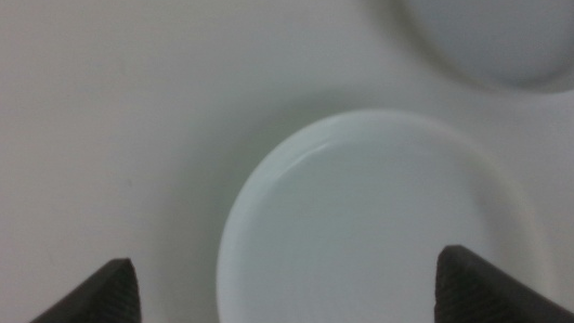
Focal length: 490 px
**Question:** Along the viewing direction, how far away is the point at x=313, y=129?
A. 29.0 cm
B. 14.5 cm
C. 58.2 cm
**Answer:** A. 29.0 cm

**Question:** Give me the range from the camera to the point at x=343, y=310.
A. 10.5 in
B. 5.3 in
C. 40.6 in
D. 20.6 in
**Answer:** A. 10.5 in

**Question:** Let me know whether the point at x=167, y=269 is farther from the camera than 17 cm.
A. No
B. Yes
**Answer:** B. Yes

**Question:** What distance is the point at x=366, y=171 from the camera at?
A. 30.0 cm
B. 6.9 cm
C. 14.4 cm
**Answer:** A. 30.0 cm

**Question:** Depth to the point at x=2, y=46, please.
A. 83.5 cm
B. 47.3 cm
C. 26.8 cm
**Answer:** C. 26.8 cm

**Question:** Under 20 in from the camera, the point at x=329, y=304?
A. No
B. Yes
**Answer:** B. Yes

